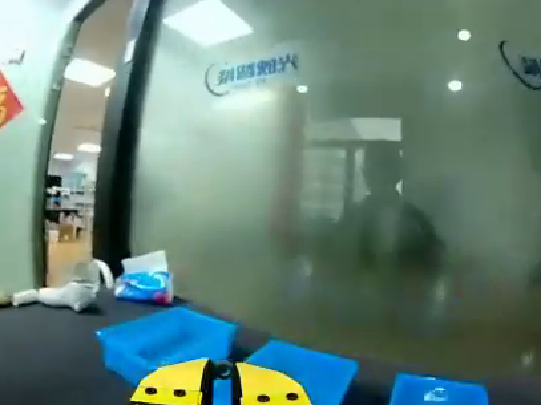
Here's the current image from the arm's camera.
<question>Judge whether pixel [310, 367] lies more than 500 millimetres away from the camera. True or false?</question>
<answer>False.</answer>
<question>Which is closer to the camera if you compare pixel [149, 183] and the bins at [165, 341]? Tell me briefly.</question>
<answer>Closer: the bins at [165, 341]</answer>
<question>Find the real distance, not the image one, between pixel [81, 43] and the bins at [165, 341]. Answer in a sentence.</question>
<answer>My estimate is 1802 millimetres.</answer>
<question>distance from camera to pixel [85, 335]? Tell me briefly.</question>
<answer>Close to 343 millimetres.</answer>
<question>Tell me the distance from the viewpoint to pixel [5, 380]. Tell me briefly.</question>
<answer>About 166 millimetres.</answer>
